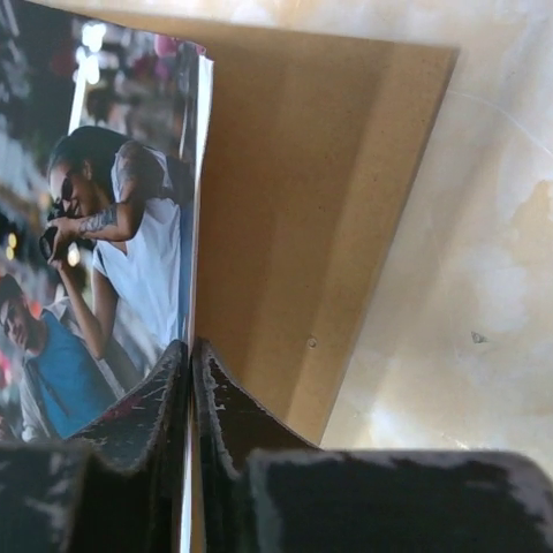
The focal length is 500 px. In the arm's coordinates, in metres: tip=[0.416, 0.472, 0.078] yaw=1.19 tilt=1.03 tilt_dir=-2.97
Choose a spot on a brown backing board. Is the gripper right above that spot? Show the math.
Brown backing board: at (327, 100)
Going straight down, the gripper lands at: (277, 330)
Offset right in the picture: about 0.021 m
Offset up in the picture: about 0.079 m
Picture right, in the arm's axes = (cos(yaw), sin(yaw)) = (cos(1.19), sin(1.19)) = (0.372, 0.928)
Picture up, in the arm's axes = (-sin(yaw), cos(yaw)) = (-0.928, 0.372)
Move = offset right * picture right + offset up * picture up = 0.021 * (0.372, 0.928) + 0.079 * (-0.928, 0.372) = (-0.066, 0.049) m
Goal = tip + move = (0.416, 0.472) + (-0.066, 0.049) = (0.350, 0.521) m
Length of the move = sqrt((-0.066)^2 + 0.049^2) = 0.082 m
Lined up (within 0.02 m)? 0.082 >= 0.02, so no
